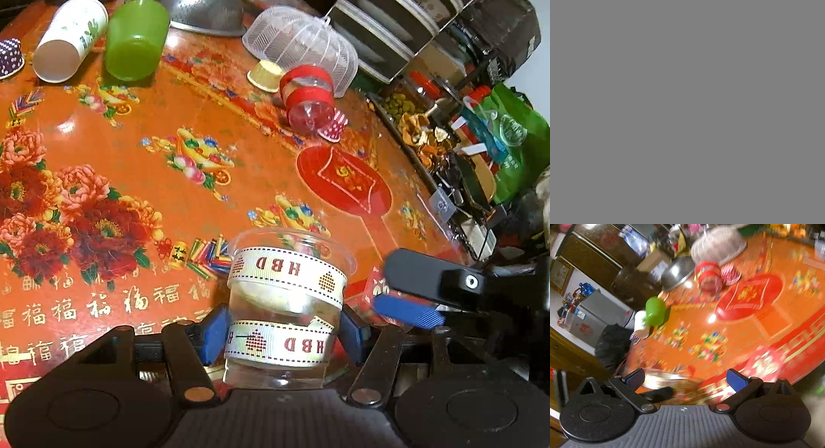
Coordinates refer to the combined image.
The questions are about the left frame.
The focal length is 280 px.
Question: does the orange floral table seen at [129, 158] sit further than 13 cm away from the lens
a. Yes b. No
Answer: a.

Question: Quick one: depth of the spot at pixel [169, 229]?
a. 17.9 cm b. 6.6 cm c. 10.9 cm d. 4.0 cm
Answer: a.

Question: What is the distance between the orange floral table seen at [129, 158] and the green cup seen at [135, 39], measured point to point?
a. 6.3 cm b. 11.8 cm
Answer: b.

Question: Quick one: depth of the green cup seen at [135, 39]?
a. 37.2 cm b. 19.1 cm
Answer: b.

Question: Who is nearer to the camera, the spot at pixel [189, 162] or the spot at pixel [382, 48]?
a. the spot at pixel [382, 48] b. the spot at pixel [189, 162]
Answer: b.

Question: Report the depth value at the spot at pixel [300, 375].
a. 17.7 cm b. 11.3 cm
Answer: b.

Question: what's the real distance the spot at pixel [362, 116] to the spot at pixel [189, 162]
a. 26.0 cm b. 40.4 cm
Answer: b.

